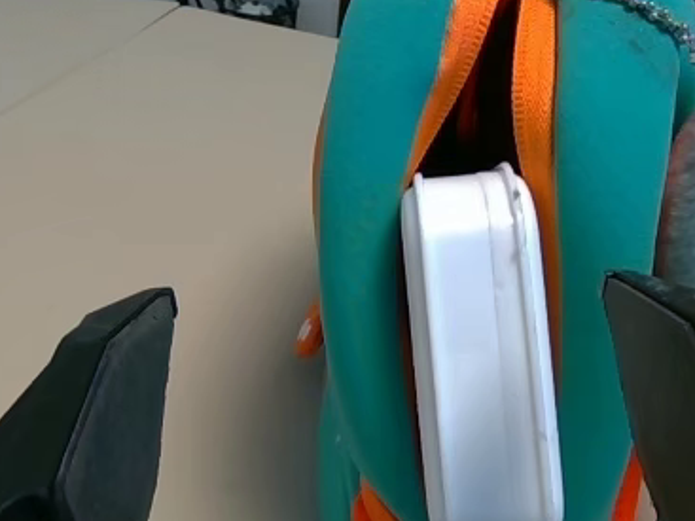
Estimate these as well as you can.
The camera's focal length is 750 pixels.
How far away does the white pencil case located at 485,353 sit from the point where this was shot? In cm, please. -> It's 15.7 centimeters away.
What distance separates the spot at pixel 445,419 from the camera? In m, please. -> About 0.159 meters.
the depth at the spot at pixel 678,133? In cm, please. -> About 16.1 centimeters.
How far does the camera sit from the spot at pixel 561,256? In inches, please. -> Depth: 6.2 inches.
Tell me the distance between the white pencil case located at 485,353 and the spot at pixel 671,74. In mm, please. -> roughly 70 millimeters
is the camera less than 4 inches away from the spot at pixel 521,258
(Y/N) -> N
